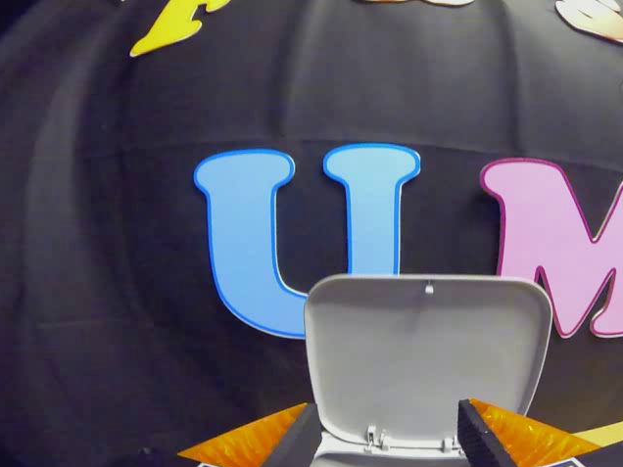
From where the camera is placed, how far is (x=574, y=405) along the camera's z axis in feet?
1.108

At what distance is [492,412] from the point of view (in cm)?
9.6

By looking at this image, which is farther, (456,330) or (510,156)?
(510,156)

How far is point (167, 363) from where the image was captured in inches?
21.94

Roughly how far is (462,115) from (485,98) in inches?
1.87

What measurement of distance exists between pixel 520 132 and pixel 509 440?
42.2cm

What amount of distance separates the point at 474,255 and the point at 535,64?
1.171 ft

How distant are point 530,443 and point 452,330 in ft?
0.421

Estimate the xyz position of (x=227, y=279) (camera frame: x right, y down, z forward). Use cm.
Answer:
(-13.2, 7.7, 46.8)

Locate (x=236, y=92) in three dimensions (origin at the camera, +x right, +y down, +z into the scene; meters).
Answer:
(-0.134, -0.254, 0.451)

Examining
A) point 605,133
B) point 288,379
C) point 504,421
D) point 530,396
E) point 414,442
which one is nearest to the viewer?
point 504,421

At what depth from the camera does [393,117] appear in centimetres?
39.1

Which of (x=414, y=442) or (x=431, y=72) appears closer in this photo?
(x=414, y=442)

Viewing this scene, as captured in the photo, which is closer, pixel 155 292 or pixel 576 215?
pixel 576 215

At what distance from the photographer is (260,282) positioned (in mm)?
452

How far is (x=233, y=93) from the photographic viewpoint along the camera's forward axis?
45.2cm

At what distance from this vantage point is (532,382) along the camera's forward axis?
173mm

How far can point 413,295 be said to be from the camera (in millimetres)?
195

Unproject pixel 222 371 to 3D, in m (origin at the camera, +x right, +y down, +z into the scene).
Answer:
(-0.181, 0.282, 0.518)

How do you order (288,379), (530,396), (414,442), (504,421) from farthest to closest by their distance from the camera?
1. (288,379)
2. (414,442)
3. (530,396)
4. (504,421)

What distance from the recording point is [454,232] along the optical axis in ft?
1.256

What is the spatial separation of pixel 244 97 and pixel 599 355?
762 mm

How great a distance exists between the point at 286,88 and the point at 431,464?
0.561 metres
